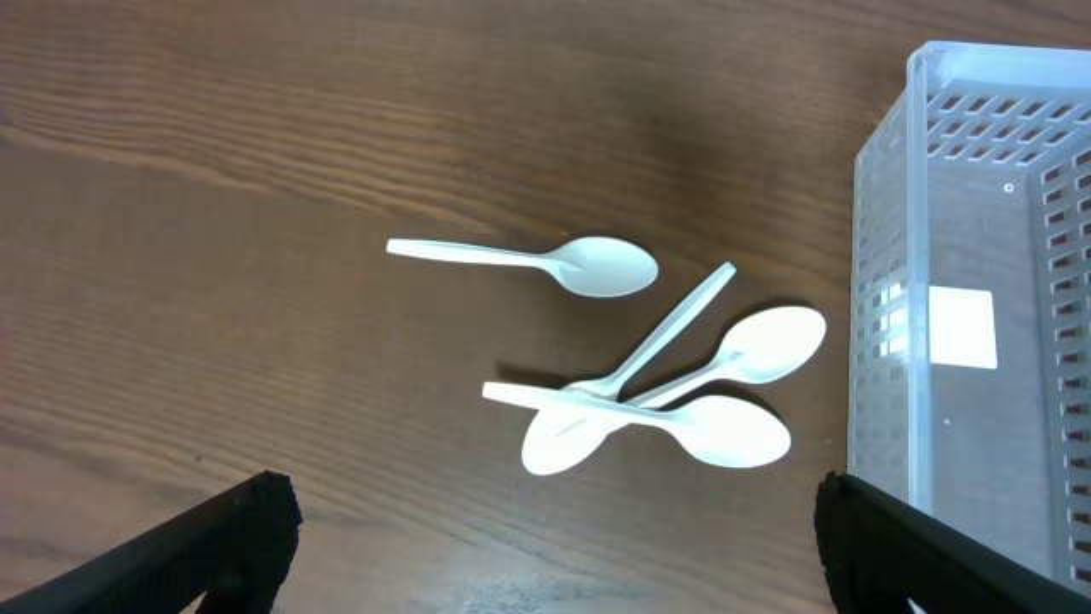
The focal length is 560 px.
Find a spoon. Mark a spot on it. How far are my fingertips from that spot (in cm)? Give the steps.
Where the fingertips would meet: pixel (543, 503), depth ≈ 9.5 cm
Spoon: pixel (733, 435), depth ≈ 30.5 cm
Forward = object depth − fingertip depth = 30.5 − 9.5 = 21.0 cm
Right of the fingertips ≈ 10.3 cm
Down from the fingertips ≈ 3.7 cm
Distance = √(forward² + right² + down²) = √(21.0² + 10.3² + 3.7²) = 23.7 cm
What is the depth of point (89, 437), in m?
0.34
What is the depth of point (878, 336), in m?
0.28
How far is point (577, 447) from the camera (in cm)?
30.8
